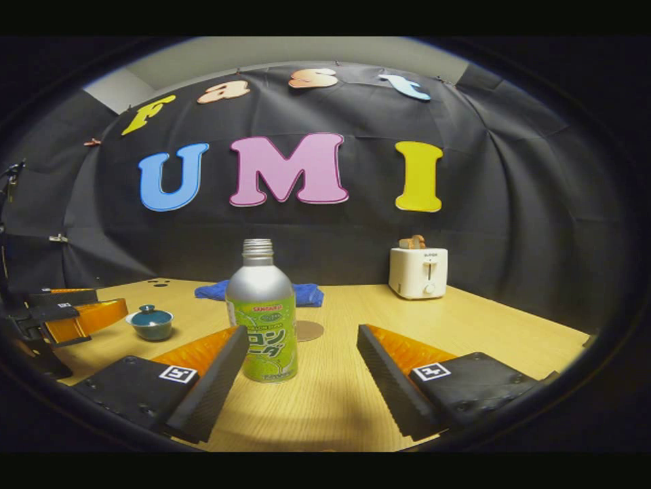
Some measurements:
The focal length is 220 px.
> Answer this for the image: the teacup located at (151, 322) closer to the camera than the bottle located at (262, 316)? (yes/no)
no
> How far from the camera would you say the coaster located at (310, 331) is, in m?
around 0.351 meters
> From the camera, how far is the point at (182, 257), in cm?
around 64.9 centimeters
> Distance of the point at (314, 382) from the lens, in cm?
around 20.0 centimeters
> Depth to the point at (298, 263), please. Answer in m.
around 0.675 meters
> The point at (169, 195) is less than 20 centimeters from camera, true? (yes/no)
no
